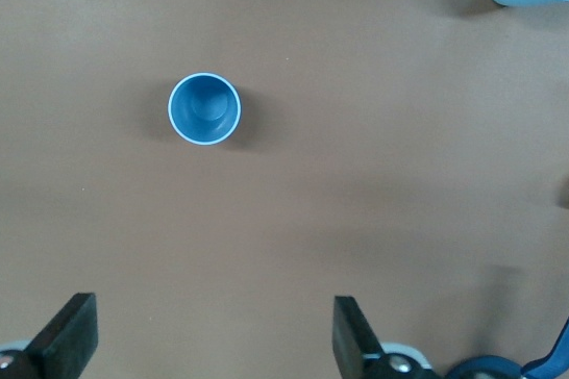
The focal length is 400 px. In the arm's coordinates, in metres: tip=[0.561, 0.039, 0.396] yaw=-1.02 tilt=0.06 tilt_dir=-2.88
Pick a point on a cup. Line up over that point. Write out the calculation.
Cup: at (204, 102)
Where the gripper would land: (239, 152)
Error right in the picture: about -0.047 m
Error up in the picture: about 0.069 m
Picture right, in the arm's axes = (cos(yaw), sin(yaw)) = (cos(-1.02), sin(-1.02)) = (0.523, -0.852)
Picture up, in the arm's axes = (-sin(yaw), cos(yaw)) = (0.852, 0.523)
Move = error right * picture right + error up * picture up = -0.047 * (0.523, -0.852) + 0.069 * (0.852, 0.523) = (0.034, 0.076) m
Target = tip + move = (0.561, 0.039) + (0.034, 0.076) = (0.595, 0.115) m
Distance to move = sqrt(0.034^2 + 0.076^2) = 0.083 m
Lined up before the move (within 0.02 m)? 0.083 >= 0.02, so no
